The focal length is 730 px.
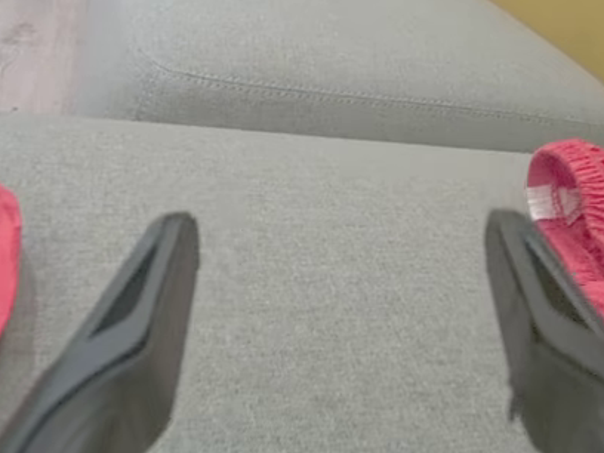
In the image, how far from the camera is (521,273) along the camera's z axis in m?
0.095

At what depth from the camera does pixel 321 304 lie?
0.278 metres

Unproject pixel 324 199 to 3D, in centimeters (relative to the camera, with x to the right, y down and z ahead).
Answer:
(1.2, -1.4, 35.3)

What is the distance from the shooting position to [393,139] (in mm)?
648

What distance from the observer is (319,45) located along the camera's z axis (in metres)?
0.661

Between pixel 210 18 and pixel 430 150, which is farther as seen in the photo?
pixel 210 18

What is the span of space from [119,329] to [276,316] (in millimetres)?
185

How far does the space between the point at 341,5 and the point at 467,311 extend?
53.5 centimetres

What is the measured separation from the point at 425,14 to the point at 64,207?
599 millimetres

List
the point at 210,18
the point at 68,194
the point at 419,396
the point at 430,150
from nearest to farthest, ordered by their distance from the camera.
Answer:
the point at 419,396, the point at 68,194, the point at 430,150, the point at 210,18

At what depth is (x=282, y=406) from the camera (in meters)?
0.233

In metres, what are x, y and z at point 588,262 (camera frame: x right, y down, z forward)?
(0.131, 0.017, 0.327)

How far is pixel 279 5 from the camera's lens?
0.716 metres

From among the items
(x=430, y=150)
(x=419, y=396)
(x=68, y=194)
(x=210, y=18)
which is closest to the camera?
(x=419, y=396)

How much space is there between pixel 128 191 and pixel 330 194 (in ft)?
0.322

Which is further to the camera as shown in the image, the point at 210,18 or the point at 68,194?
the point at 210,18

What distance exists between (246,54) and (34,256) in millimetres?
392

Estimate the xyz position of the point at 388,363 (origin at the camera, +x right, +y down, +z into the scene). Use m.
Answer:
(0.031, 0.048, 0.257)

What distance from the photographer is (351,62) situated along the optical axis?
0.653m

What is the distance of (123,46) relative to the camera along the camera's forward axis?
25.25 inches

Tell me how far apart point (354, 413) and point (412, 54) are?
1.694ft

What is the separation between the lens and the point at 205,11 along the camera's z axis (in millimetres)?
677
